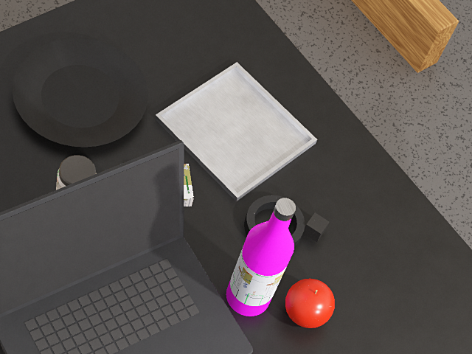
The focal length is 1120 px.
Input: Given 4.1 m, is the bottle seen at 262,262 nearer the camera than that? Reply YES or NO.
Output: YES
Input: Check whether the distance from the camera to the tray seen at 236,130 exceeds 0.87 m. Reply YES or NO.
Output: YES
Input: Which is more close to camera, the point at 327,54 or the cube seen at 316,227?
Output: The cube seen at 316,227
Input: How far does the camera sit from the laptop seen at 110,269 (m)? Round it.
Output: About 1.9 m
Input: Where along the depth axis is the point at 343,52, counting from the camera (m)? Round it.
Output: About 3.3 m
